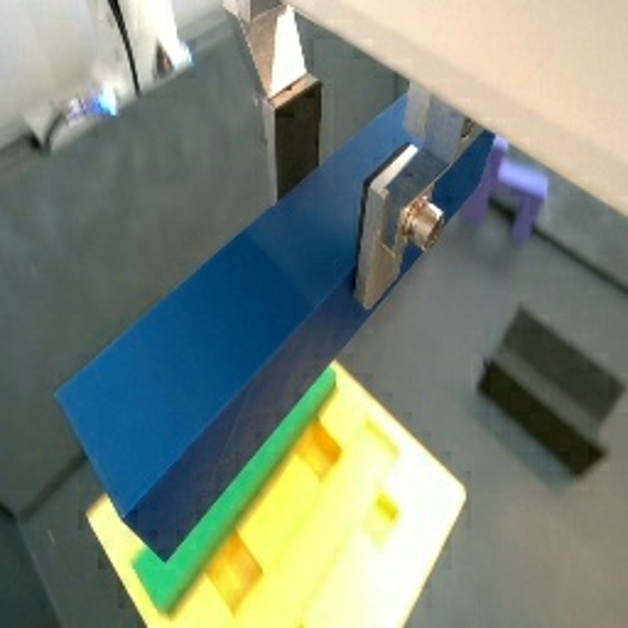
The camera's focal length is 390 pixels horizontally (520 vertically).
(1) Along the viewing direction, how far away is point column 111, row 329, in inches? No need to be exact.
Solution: 16 inches.
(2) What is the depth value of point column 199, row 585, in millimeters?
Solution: 298 millimeters.
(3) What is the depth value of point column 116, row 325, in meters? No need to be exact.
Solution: 0.41 meters.
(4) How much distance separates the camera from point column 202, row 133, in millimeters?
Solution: 455 millimeters.
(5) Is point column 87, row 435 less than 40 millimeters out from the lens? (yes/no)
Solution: No.
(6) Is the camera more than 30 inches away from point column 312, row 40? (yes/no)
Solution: No.
